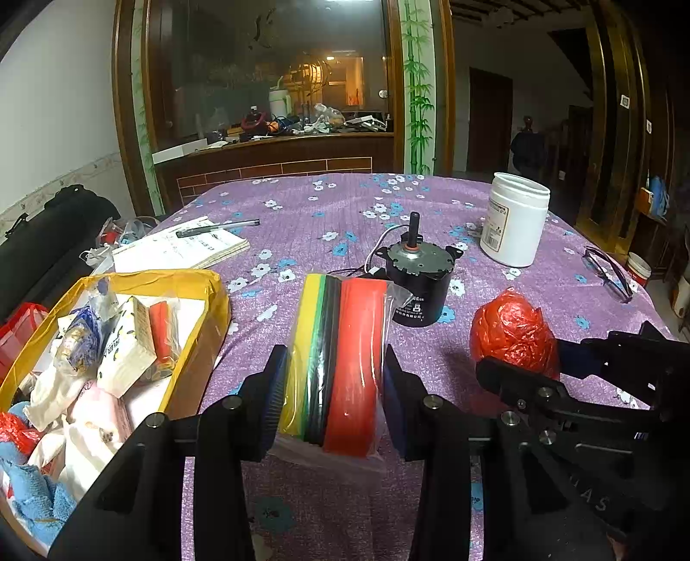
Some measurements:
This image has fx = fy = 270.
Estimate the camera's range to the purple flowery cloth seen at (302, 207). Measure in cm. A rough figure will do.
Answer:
45 cm
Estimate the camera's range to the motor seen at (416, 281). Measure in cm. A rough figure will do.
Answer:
19 cm
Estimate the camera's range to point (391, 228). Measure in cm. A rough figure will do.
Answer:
38 cm
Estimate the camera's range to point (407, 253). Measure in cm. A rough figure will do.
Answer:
21 cm
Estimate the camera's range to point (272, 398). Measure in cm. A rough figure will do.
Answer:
8 cm
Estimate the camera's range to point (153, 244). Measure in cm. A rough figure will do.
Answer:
36 cm
